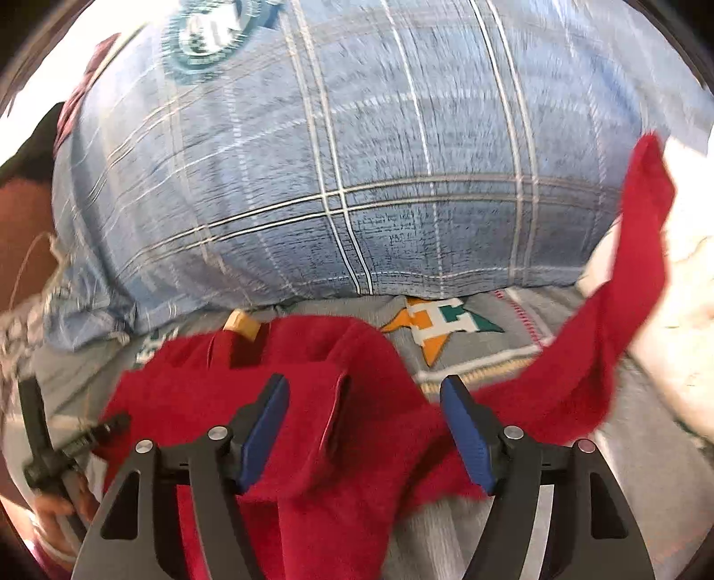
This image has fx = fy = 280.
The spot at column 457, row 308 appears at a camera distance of 229 millimetres.
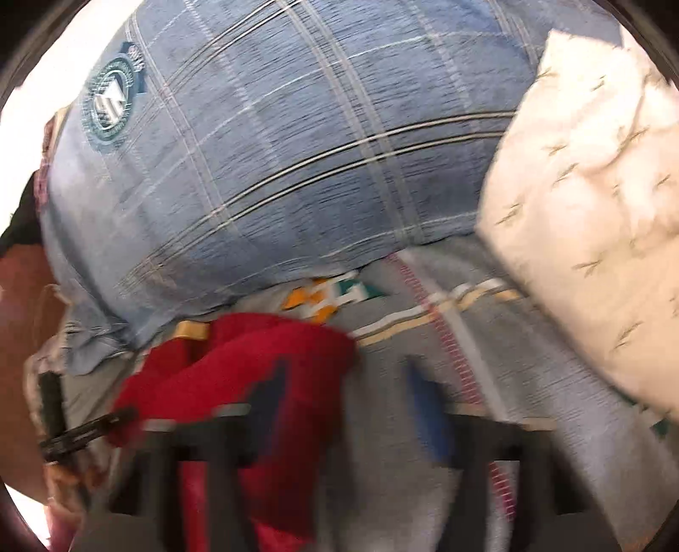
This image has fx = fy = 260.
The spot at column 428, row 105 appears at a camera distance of 146 millimetres.
